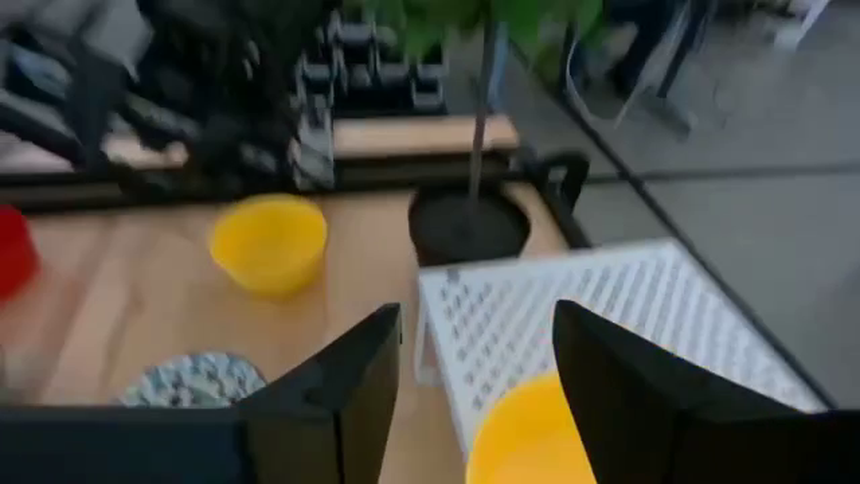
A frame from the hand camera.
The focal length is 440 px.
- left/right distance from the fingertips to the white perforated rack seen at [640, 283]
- Right by 14.5 cm.
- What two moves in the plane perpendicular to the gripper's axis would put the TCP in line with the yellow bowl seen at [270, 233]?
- Left by 19.7 cm, then down by 10.6 cm.
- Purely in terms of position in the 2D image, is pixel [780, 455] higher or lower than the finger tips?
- Lower.
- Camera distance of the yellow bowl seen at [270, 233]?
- 49.7 cm.
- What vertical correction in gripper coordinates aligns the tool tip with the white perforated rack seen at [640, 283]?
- Down by 8.5 cm.
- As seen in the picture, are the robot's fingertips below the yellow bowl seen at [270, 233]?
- Yes.
